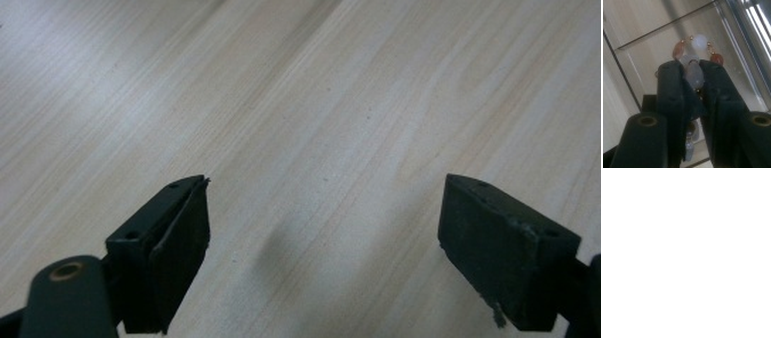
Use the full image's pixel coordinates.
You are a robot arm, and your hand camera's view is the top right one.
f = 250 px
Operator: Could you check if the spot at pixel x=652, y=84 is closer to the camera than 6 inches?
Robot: No.
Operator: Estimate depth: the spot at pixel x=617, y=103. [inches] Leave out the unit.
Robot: 9
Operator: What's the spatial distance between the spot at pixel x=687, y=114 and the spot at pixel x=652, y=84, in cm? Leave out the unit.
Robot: 14
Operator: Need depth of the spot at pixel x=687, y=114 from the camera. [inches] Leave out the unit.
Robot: 3
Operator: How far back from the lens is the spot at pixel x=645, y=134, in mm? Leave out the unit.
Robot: 68
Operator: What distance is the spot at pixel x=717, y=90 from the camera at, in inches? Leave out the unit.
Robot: 3
